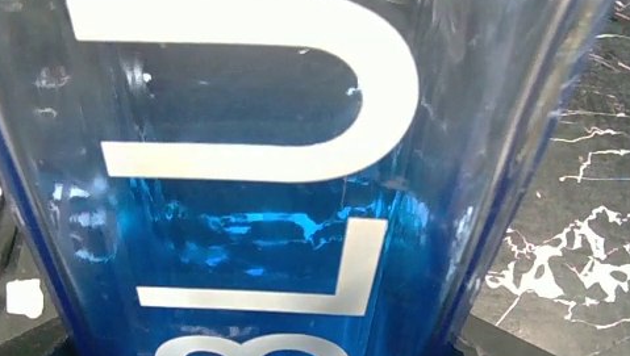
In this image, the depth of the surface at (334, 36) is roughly 54 millimetres.
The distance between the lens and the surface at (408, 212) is 67 millimetres.
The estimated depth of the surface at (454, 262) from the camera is 73 millimetres.
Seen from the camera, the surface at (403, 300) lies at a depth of 77 millimetres.
